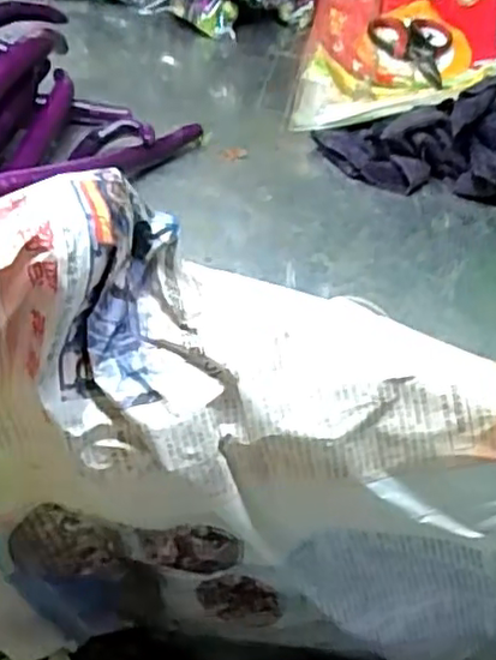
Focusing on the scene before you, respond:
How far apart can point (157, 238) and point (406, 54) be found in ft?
1.925

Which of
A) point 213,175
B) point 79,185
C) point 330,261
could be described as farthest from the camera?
point 213,175

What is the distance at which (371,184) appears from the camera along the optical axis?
0.744 metres

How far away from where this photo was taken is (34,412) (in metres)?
0.402

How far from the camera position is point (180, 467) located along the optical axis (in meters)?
0.368

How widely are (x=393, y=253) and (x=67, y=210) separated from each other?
363 mm

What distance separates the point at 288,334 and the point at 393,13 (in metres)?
0.706

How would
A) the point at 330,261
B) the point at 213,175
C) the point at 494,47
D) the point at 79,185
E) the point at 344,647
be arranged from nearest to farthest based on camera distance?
the point at 79,185, the point at 344,647, the point at 330,261, the point at 213,175, the point at 494,47

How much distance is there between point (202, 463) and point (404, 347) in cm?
12.2

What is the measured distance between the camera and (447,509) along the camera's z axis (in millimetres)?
383

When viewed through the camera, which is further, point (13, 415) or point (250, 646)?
point (250, 646)

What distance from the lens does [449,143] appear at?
726 mm

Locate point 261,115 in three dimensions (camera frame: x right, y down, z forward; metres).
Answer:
(0.013, -0.227, 0.835)

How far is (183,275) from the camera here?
1.462ft

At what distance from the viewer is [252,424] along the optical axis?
1.217 ft

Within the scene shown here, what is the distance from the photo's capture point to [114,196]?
0.378 metres

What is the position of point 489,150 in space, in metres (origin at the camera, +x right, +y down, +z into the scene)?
(0.211, -0.155, 0.694)

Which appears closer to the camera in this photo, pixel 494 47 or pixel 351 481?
pixel 351 481

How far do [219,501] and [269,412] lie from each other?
54 millimetres

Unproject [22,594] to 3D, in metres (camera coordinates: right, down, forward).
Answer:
(-0.153, 0.179, 0.487)

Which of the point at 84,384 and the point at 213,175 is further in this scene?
the point at 213,175

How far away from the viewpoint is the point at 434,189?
734mm

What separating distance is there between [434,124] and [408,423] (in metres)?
0.435
